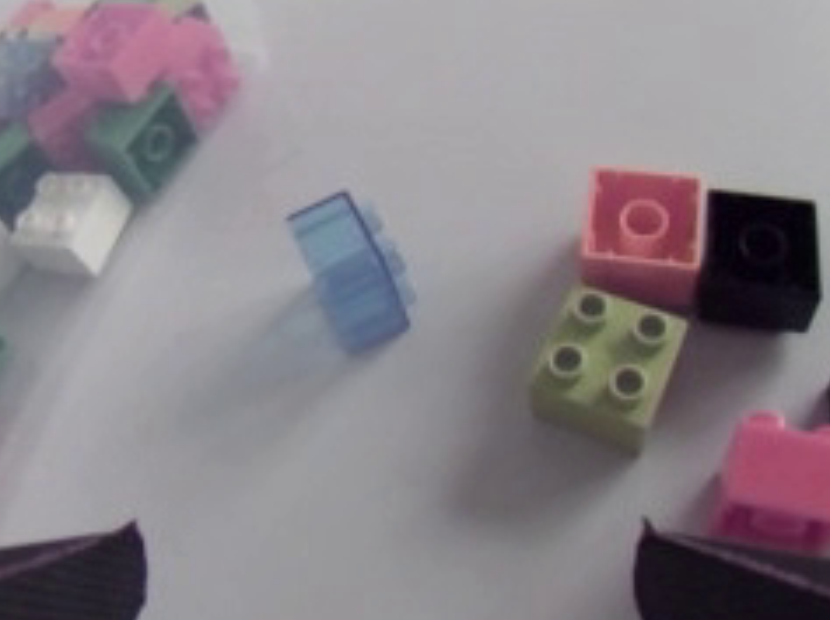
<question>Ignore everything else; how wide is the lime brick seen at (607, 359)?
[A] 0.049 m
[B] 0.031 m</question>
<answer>[B] 0.031 m</answer>
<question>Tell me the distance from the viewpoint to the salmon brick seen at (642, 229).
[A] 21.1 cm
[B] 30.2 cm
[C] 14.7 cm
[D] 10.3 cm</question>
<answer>[A] 21.1 cm</answer>
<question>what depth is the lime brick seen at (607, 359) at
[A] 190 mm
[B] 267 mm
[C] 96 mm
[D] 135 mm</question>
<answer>[A] 190 mm</answer>
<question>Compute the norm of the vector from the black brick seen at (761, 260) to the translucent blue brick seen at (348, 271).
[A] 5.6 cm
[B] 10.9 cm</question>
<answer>[B] 10.9 cm</answer>
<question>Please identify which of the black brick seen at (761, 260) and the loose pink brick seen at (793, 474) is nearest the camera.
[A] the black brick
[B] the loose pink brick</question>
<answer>[B] the loose pink brick</answer>
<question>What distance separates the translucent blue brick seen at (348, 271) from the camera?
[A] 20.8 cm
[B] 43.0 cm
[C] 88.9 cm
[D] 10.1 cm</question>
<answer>[A] 20.8 cm</answer>
